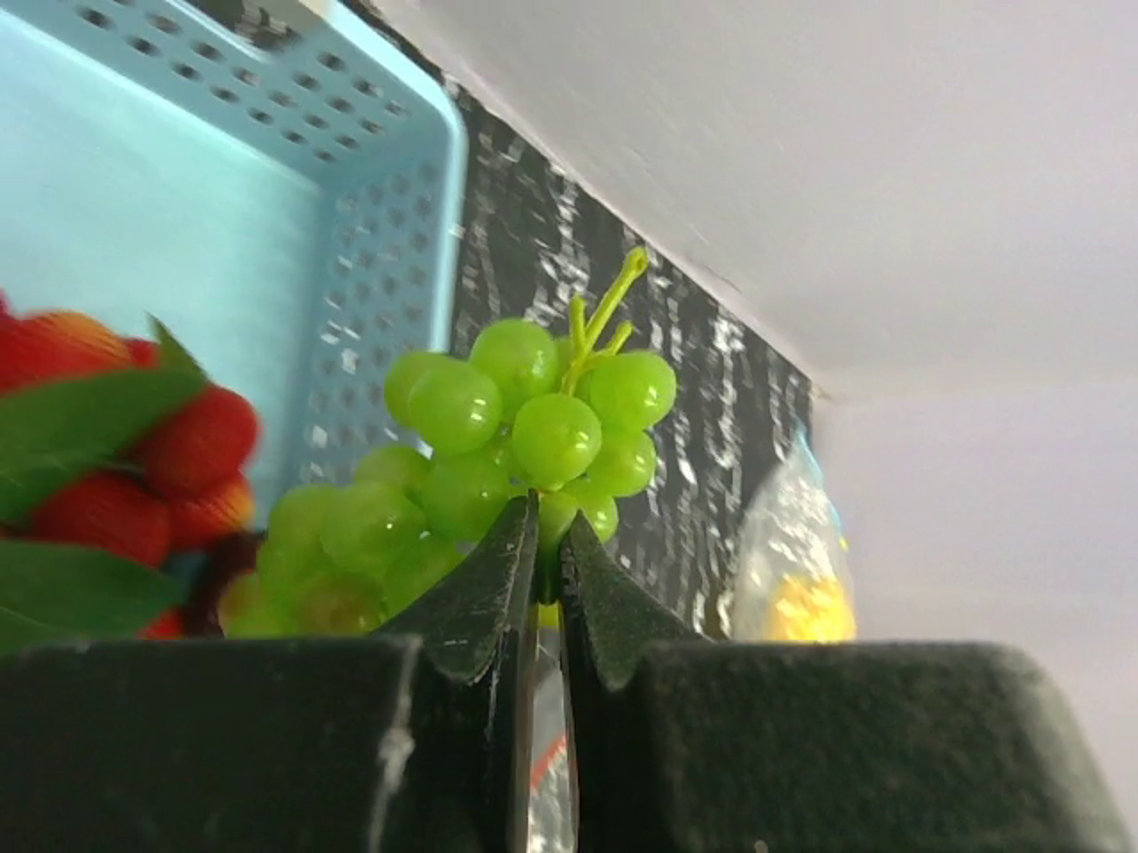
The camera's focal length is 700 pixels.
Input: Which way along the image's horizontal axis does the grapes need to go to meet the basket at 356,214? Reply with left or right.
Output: left
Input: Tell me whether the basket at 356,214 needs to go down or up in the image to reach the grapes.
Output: down
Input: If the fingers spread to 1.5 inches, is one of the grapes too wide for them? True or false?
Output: False
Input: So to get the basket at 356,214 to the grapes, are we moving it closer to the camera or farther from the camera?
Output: closer
